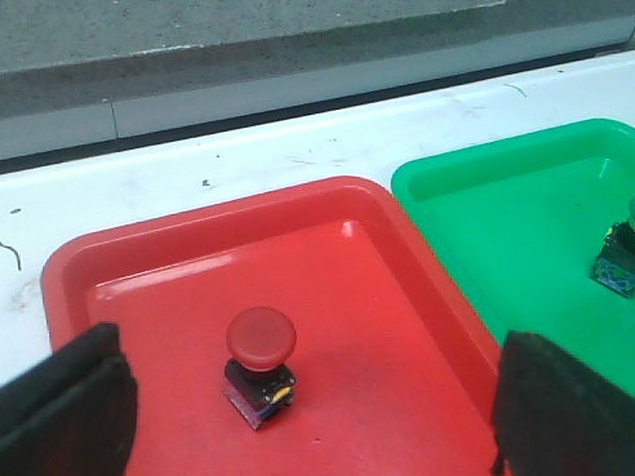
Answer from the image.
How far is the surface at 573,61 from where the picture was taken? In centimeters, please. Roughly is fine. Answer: 71 centimeters
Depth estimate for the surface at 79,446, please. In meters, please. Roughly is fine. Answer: 0.09 meters
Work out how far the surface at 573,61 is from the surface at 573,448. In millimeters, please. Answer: 714 millimeters
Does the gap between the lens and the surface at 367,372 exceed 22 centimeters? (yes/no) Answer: Yes
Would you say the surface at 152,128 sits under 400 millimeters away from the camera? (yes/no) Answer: No
